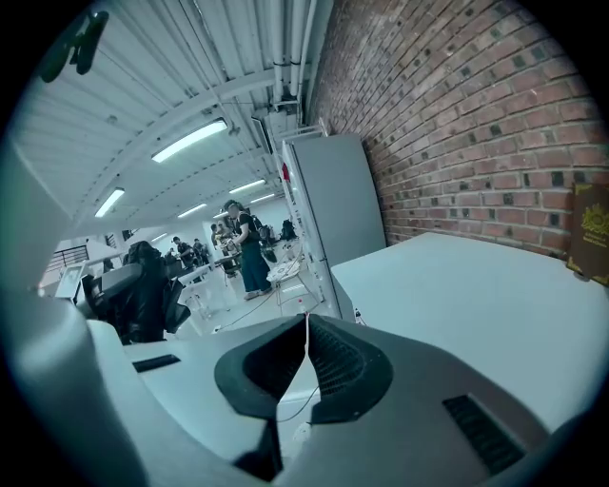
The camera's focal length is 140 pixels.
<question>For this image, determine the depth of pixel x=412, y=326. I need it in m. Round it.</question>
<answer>Maybe 0.24m.</answer>
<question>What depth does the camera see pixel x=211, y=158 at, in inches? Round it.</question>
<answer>Pixel x=211, y=158 sits about 103in away.</answer>
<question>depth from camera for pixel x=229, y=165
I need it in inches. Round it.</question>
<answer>I'd estimate 116in.</answer>
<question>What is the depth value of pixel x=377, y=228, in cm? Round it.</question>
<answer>I'd say 100cm.</answer>
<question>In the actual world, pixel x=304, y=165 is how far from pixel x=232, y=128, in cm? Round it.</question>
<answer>The distance is about 170cm.</answer>
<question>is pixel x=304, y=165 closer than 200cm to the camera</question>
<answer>Yes.</answer>
